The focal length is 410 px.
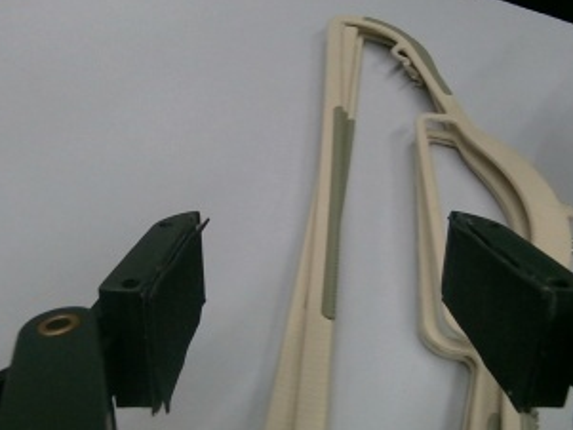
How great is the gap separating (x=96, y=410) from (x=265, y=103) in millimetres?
255

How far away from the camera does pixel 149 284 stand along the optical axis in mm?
71

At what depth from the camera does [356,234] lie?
216mm

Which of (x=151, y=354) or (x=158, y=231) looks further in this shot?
(x=158, y=231)

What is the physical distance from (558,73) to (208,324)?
35.7cm

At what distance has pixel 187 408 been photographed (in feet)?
0.505

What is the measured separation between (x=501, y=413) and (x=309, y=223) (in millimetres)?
116

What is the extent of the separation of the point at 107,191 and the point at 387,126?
0.181 metres

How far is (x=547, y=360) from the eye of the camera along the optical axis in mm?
70

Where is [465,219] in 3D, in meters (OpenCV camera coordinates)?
(0.042, 0.001, 0.096)

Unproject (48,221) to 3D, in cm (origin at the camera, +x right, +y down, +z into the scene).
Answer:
(-11.8, 0.3, 20.3)

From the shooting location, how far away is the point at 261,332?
17.7 cm

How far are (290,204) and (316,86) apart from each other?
12.0 centimetres

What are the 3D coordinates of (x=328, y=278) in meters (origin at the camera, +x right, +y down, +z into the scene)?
(0.020, 0.030, 0.195)

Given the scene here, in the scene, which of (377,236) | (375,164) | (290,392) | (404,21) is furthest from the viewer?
(404,21)

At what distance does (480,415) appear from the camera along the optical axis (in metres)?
0.155

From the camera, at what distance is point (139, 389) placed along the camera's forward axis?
0.071 metres

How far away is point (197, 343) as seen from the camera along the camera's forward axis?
171 millimetres

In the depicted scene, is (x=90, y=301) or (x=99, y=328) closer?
(x=99, y=328)

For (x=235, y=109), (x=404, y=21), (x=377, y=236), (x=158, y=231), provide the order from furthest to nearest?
(x=404, y=21) → (x=235, y=109) → (x=377, y=236) → (x=158, y=231)

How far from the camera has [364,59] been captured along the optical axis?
1.102 ft

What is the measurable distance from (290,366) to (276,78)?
21.4cm

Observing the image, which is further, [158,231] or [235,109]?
[235,109]
